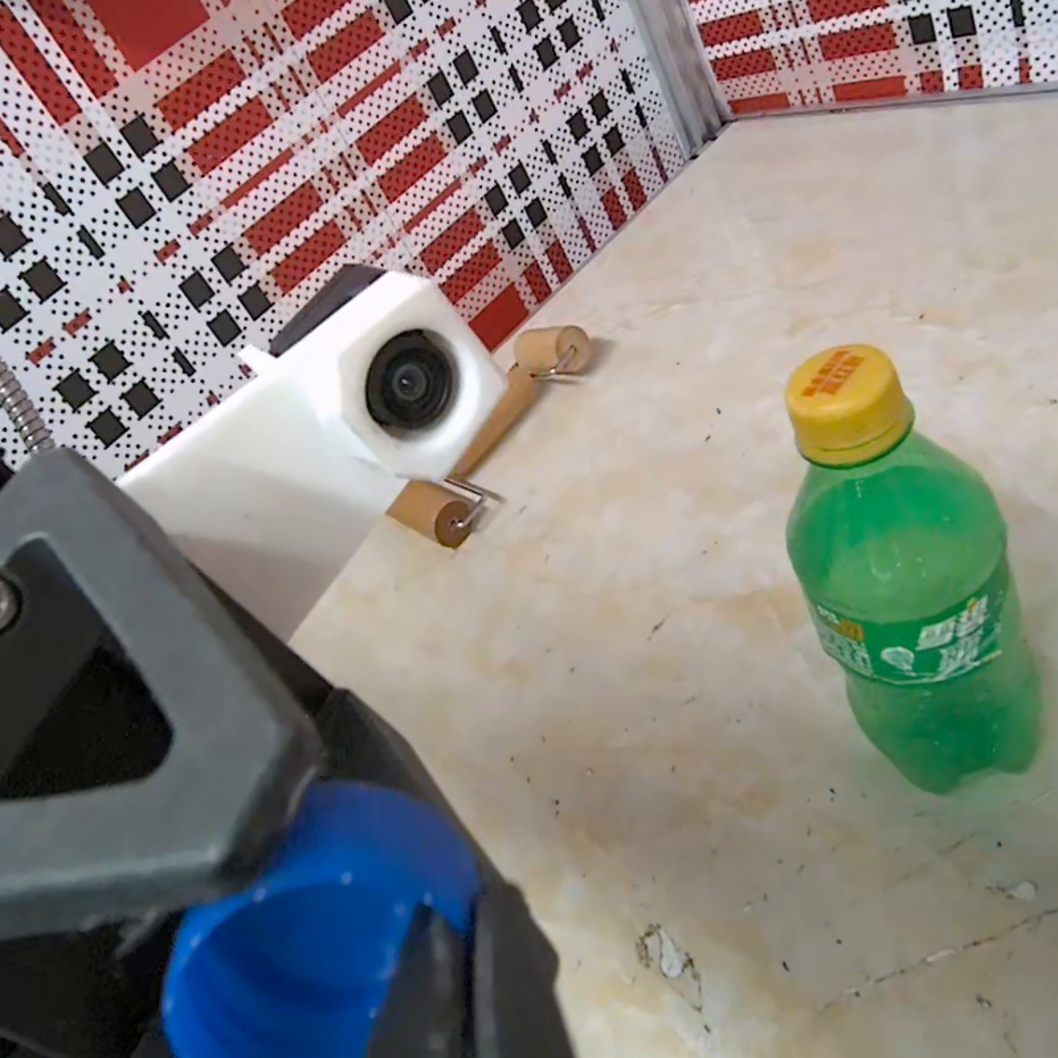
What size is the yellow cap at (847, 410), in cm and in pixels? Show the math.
Actual size: about 3.1 cm
Endpoints: (822, 353), (869, 458)
Apparent size = sqrt((869 - 822)^2 + (458 - 353)^2) = 115 px
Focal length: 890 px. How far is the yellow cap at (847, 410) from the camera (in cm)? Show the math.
Distance from the camera = focal length * actual size / apparent size = 890 * 3.1 / 115 = 24.0 cm
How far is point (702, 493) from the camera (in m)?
0.489
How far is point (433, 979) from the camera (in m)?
0.079
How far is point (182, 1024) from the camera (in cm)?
9.3
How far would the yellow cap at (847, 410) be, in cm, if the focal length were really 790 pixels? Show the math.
Distance from the camera = focal length * actual size / apparent size = 790 * 3.1 / 115 = 21.3 cm
